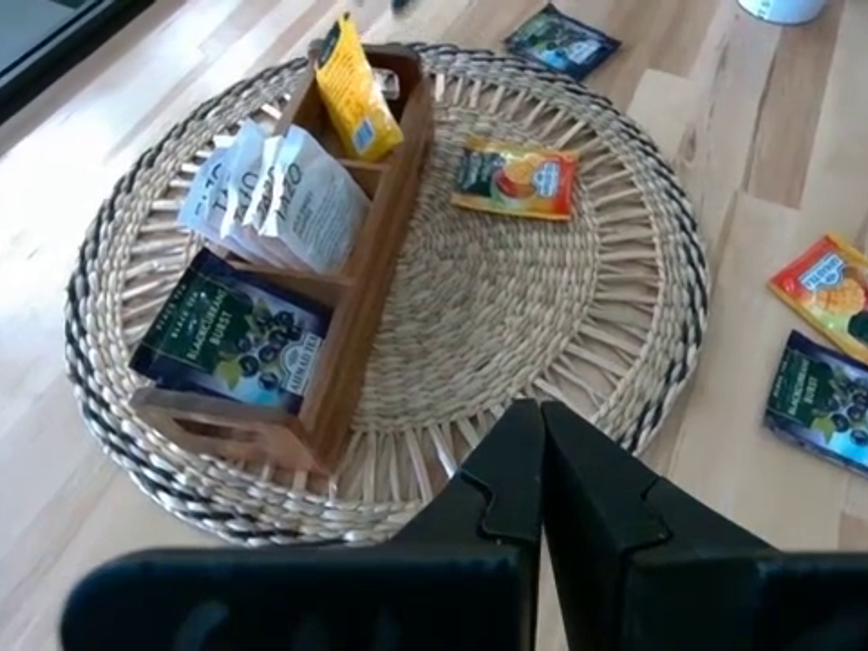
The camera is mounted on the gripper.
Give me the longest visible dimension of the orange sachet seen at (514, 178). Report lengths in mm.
78 mm
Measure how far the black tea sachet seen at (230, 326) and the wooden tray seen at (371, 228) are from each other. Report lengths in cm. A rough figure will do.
9 cm
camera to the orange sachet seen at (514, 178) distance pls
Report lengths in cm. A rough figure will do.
38 cm
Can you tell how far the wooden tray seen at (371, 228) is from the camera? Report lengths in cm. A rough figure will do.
31 cm
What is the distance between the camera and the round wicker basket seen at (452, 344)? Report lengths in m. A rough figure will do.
0.33 m
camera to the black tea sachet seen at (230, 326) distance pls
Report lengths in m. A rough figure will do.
0.27 m
